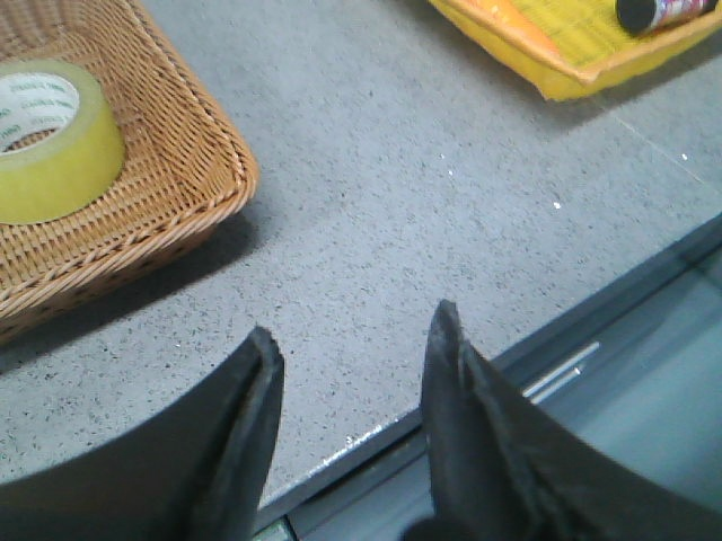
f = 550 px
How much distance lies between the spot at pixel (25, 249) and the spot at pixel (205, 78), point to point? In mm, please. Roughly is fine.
roughly 212 millimetres
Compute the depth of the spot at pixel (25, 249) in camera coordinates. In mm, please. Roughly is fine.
roughly 363 millimetres
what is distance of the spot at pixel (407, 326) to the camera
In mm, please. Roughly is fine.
roughly 343 millimetres
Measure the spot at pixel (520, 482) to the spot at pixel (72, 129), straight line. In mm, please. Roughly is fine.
roughly 361 millimetres
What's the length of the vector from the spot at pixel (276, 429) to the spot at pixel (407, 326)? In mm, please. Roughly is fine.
roughly 233 millimetres
